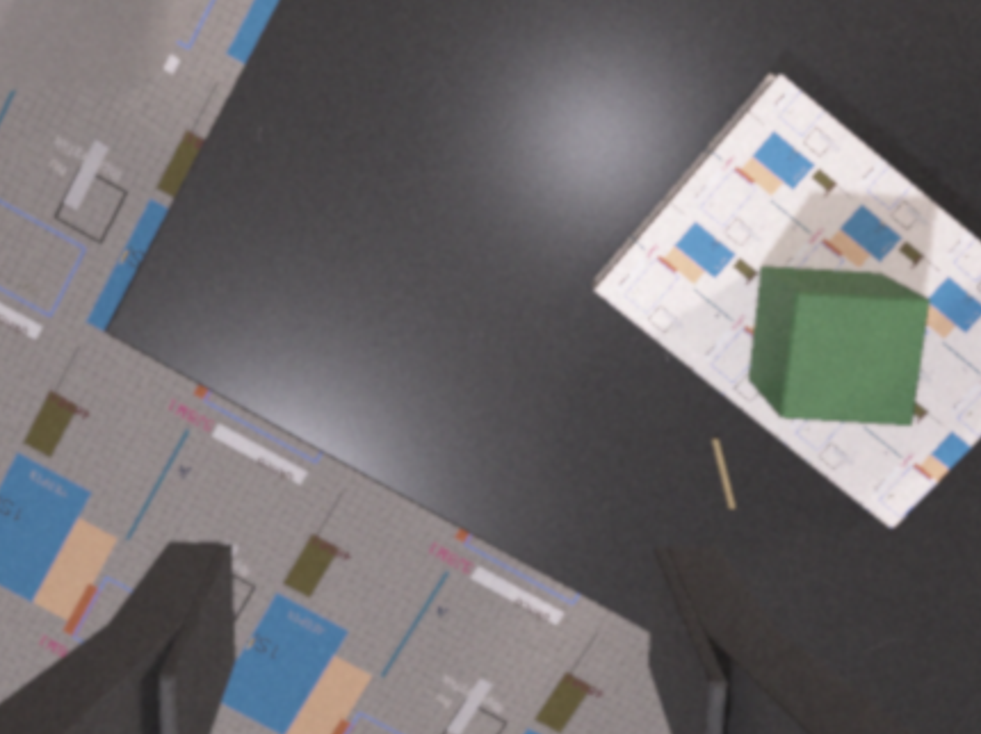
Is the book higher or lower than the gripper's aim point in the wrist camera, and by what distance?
Up: 1.5 centimetres.

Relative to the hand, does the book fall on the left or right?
Right.

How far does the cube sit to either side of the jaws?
Right: 15.8 centimetres.

